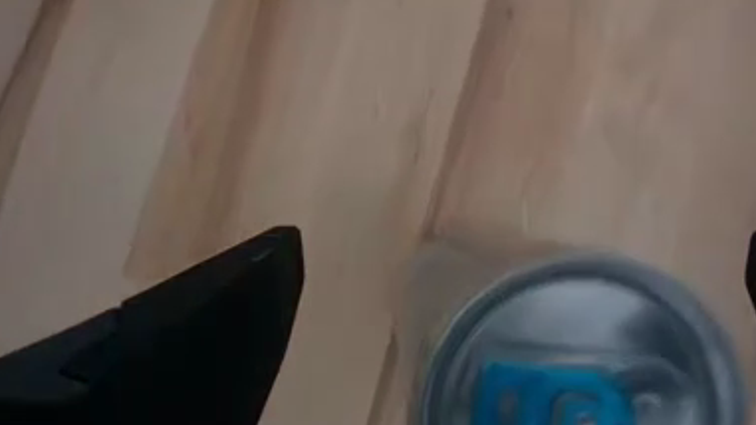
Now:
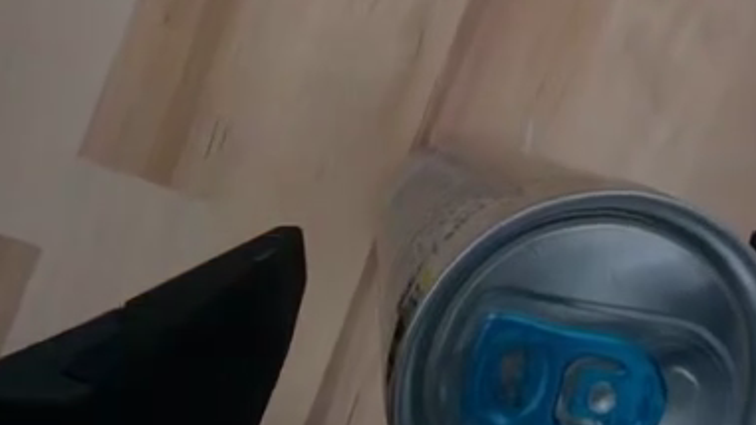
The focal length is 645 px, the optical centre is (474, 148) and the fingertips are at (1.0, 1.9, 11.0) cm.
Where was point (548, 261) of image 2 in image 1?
[529, 316]
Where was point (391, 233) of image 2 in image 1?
[407, 314]
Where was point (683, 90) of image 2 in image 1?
[659, 163]
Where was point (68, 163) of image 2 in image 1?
[114, 284]
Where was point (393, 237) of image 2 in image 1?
[409, 318]
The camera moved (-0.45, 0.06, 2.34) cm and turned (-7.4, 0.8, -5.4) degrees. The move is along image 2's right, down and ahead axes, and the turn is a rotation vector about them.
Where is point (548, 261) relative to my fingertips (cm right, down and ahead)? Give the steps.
In image 1: (529, 316)
Lens distortion: small
Corrected for the turn = (529, 316) rotated by (7.4, -0.8, 5.4) degrees = (507, 233)
Disparity in x = 507 − 548 = -41 px
Pixels from centre = 507 − 474 = 33 px
Depth = (focal length × move right − pixels from centre × move ahead) ÷ disparity = (645 × (-0.45) − 33 × 2.34) ÷ (-41) = (-290.25 − 77.22) ÷ (-41) = -367.47 ÷ (-41) = 9.0 cm
Right of the camera = (x − centre x) × depth ÷ focal length = (548 − 474) × 9.0 ÷ 645 = 1.0 cm
Down from the camera = (y − centre y) × depth ÷ focal length = (261 − 148) × 9.0 ÷ 645 = 1.6 cm
From the fingertips = (right, down, depth) − fingertips = (1.0, 1.6, 9.0) − (1.0, 1.9, 11.0) = (0.0, -0.3, -2.0) cm
If I closed now, would that point be between the fingertips? maybe
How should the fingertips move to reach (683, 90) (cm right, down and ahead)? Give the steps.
In image 1: (659, 163)
Lens distortion: small
Corrected for the turn = (659, 163) rotated by (7.4, -0.8, 5.4) degrees = (652, 97)
Disparity in x = 652 − 683 = -31 px
Pixels from centre = 652 − 474 = 178 px
Depth = (focal length × move right − pixels from centre × move ahead) ÷ disparity = (645 × (-0.45) − 178 × 2.34) ÷ (-31) = (-290.25 − 416.52) ÷ (-31) = -706.77 ÷ (-31) = 22.8 cm
Right of the camera = (x − centre x) × depth ÷ focal length = (683 − 474) × 22.8 ÷ 645 = 7.4 cm
Down from the camera = (y − centre y) × depth ÷ focal length = (90 − 148) × 22.8 ÷ 645 = -2.1 cm
From the fingertips = (right, down, depth) − fingertips = (7.4, -2.1, 22.8) − (1.0, 1.9, 11.0) = (6.4, -4.0, 11.8) cm
If I closed now, would that point be between the fingertips? no
